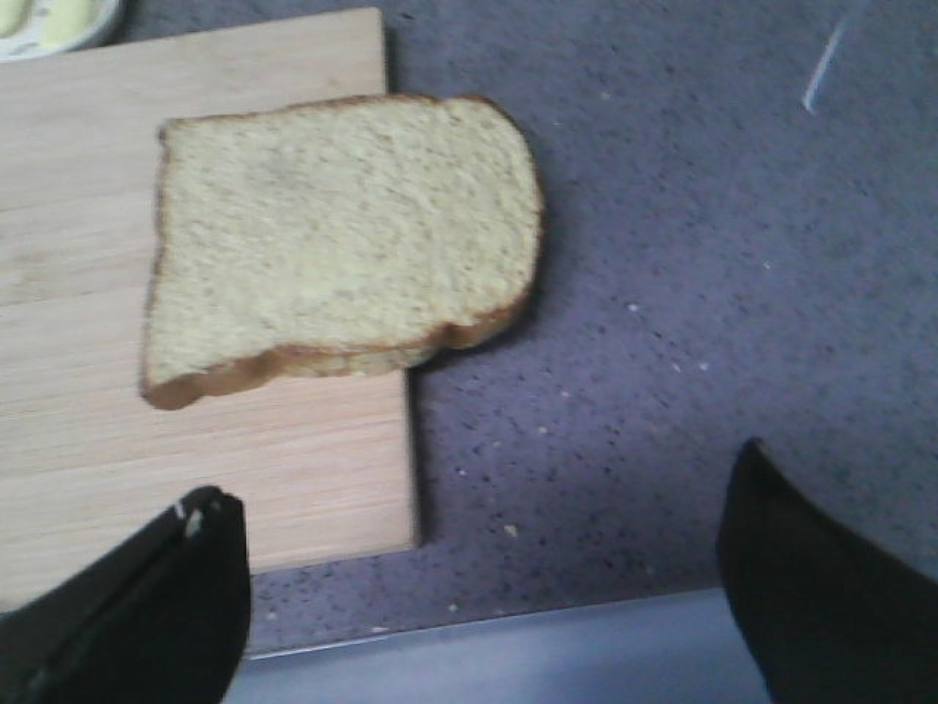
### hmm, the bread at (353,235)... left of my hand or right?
I'd say left.

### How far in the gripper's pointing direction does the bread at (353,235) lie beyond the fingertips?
6.2 in forward.

